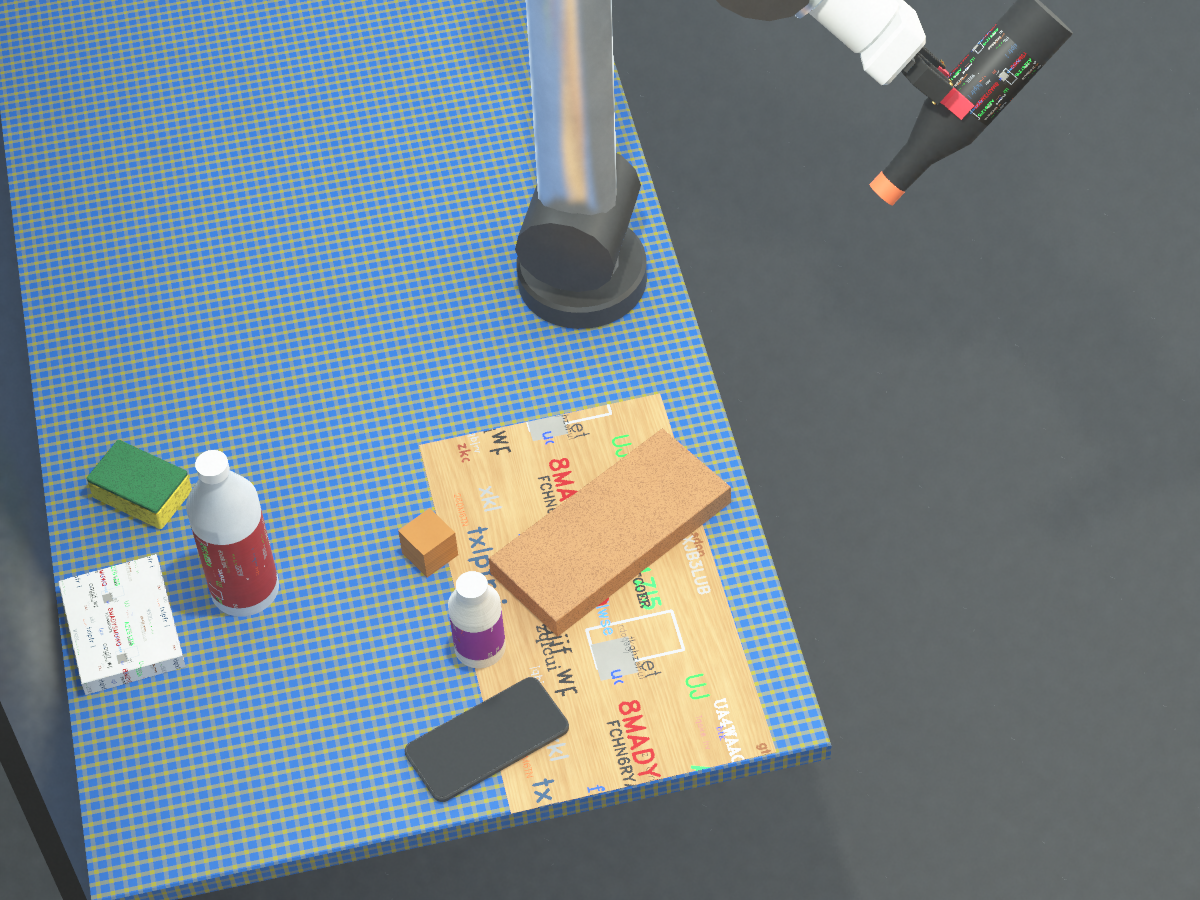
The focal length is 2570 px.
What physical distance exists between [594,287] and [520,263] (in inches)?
4.12

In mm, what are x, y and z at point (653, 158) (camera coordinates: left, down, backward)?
(-81, -439, -3865)

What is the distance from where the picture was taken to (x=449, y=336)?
8.983 ft

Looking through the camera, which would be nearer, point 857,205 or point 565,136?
point 565,136

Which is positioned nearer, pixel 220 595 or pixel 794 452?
pixel 220 595

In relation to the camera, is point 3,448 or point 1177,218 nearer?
point 3,448

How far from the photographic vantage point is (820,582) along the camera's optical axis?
3407mm

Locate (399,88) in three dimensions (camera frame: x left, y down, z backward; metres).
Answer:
(0.231, -0.417, -2.957)

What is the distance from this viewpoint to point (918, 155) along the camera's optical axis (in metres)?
2.422

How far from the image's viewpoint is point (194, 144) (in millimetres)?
2916

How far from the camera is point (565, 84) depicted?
2476mm

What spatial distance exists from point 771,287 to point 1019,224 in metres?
0.383

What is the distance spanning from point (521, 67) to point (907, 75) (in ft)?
2.375

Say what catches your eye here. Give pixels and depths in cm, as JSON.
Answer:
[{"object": "block", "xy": [428, 542], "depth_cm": 253.3}, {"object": "bottle", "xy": [982, 87], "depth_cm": 238.3}]

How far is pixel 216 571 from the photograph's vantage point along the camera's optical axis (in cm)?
247.7

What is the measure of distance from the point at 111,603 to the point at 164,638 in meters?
0.070

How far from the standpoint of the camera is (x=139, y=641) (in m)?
2.498

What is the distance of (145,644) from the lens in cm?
249.6
